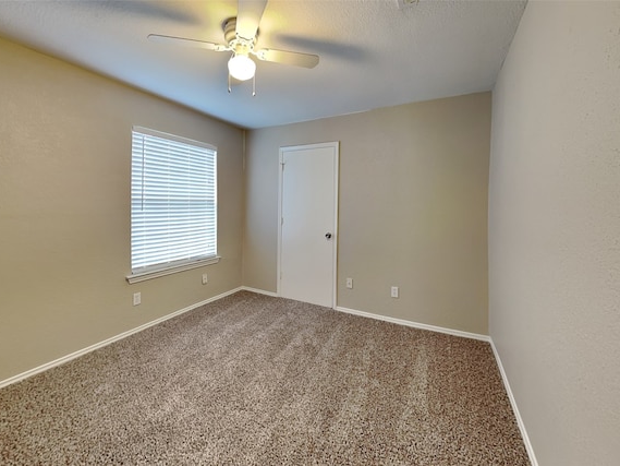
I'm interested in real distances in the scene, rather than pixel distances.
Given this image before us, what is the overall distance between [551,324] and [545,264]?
10.3 inches

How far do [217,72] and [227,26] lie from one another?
0.64m

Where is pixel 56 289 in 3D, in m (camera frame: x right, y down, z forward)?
(-2.01, 0.45, 2.15)

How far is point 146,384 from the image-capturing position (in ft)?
6.42

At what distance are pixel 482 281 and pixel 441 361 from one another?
925 millimetres

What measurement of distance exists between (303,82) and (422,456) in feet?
8.97

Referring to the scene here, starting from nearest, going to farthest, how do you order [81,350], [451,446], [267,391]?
[451,446], [267,391], [81,350]

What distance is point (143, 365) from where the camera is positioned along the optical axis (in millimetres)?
2196

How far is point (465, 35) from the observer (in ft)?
6.08

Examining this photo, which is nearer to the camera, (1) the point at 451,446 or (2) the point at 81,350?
(1) the point at 451,446

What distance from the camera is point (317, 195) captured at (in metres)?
3.60

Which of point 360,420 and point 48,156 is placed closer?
point 360,420

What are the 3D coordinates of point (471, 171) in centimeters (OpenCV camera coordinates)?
(154, -58, 279)

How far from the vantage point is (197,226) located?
3452 mm

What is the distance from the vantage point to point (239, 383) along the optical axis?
2015mm

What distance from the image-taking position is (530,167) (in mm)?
1555

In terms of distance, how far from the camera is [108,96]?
243cm

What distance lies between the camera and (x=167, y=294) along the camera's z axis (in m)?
3.07

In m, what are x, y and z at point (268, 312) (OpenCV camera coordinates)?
(-0.50, 0.95, 3.36)

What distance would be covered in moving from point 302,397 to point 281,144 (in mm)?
2993

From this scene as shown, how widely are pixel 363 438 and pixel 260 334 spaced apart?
145 cm

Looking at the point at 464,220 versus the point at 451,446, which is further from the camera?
the point at 464,220

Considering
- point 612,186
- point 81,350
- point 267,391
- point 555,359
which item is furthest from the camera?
point 81,350
